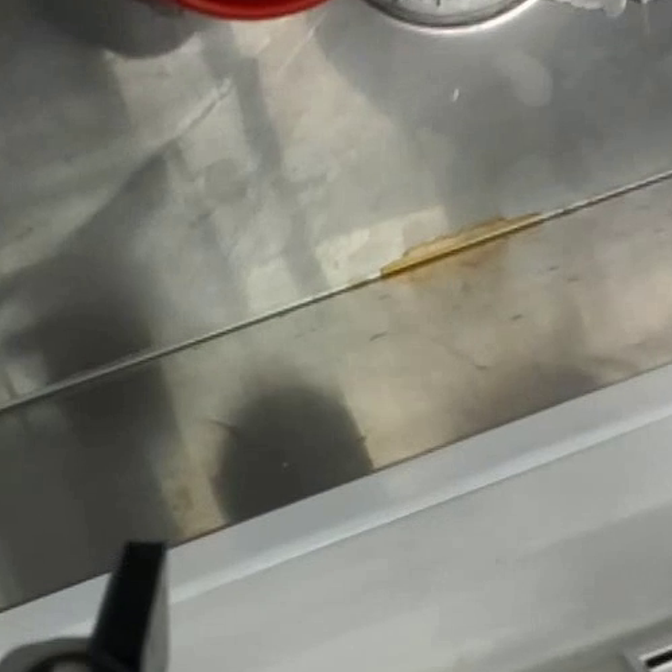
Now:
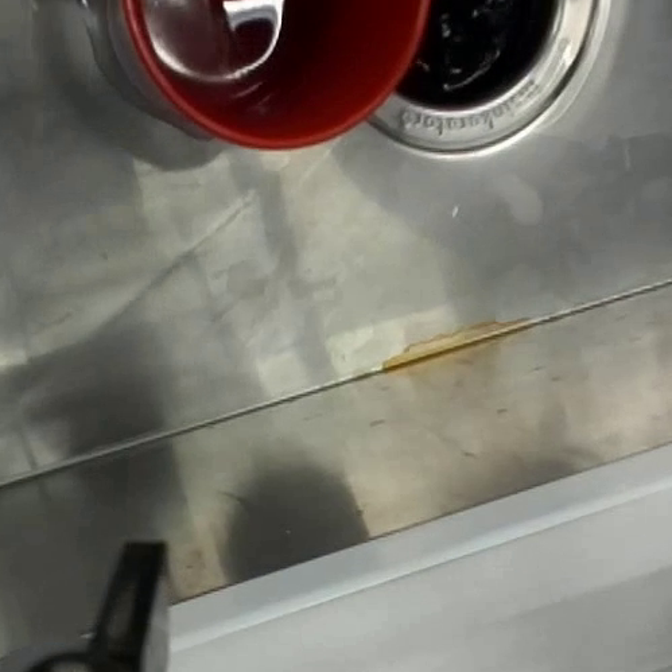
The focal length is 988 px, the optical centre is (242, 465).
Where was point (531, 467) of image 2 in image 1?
[553, 381]
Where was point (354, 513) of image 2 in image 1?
[357, 440]
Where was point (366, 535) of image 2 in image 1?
[372, 465]
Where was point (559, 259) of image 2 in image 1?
[570, 145]
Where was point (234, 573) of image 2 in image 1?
[230, 511]
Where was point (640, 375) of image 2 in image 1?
[662, 272]
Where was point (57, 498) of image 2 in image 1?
[38, 430]
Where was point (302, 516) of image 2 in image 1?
[299, 445]
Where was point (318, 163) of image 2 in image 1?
[301, 46]
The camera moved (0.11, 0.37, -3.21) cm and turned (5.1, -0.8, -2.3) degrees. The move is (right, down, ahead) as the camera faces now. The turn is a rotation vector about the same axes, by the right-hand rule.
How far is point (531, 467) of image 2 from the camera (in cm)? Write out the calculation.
Match in image 1: (553, 381)
Lens distortion: small
Corrected for the turn = (553, 381) rotated by (-5.1, 0.8, 2.3) degrees = (569, 482)
Parallax in x = 569 − 531 = 38 px
Pixels from centre = 569 − 242 = 327 px
Depth = (focal length × move right − pixels from centre × move ahead) ÷ parallax = (988 × 0.11 − 327 × (-3.21)) ÷ 38 = (108.68 − (-1049.67)) ÷ 38 = 1158.35 ÷ 38 = 30.5 cm
